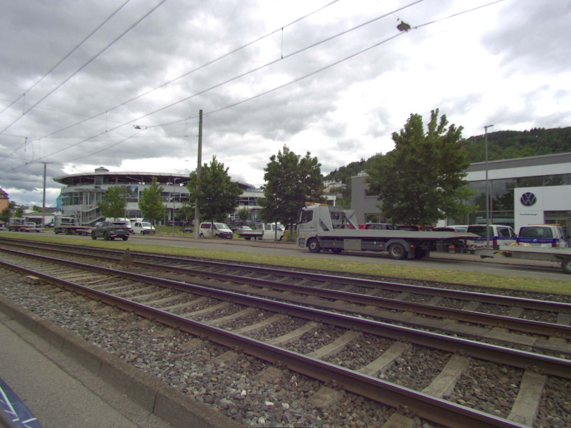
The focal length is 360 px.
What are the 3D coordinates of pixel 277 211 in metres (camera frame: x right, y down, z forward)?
(-0.63, -0.21, 28.71)

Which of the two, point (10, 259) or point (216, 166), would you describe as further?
point (216, 166)

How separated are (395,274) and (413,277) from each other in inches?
22.9

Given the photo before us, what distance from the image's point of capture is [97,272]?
10.4 metres

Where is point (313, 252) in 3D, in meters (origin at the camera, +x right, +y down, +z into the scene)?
(1.49, 2.01, 19.04)

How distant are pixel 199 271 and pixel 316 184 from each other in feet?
62.3

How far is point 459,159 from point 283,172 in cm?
1347

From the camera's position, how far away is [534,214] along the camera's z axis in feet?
90.6

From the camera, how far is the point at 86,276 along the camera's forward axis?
9.92 metres

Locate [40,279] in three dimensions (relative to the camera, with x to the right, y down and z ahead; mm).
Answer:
(-6261, 1626, 9052)

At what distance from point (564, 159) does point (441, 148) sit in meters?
14.1

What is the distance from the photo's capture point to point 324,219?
18413 mm

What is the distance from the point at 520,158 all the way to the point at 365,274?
2620cm

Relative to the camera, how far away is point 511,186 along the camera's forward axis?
33.7m

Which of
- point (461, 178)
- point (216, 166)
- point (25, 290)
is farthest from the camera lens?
point (216, 166)

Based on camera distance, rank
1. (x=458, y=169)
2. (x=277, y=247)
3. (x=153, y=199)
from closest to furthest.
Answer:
(x=458, y=169)
(x=277, y=247)
(x=153, y=199)

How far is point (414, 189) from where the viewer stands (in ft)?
62.7

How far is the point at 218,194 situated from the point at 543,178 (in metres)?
27.6

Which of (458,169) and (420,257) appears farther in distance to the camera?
(458,169)

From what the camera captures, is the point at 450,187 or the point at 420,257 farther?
the point at 450,187

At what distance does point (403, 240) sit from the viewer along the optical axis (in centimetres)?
1566

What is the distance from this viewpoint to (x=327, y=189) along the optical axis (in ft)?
94.5

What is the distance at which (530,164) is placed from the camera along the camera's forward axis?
92.5 ft
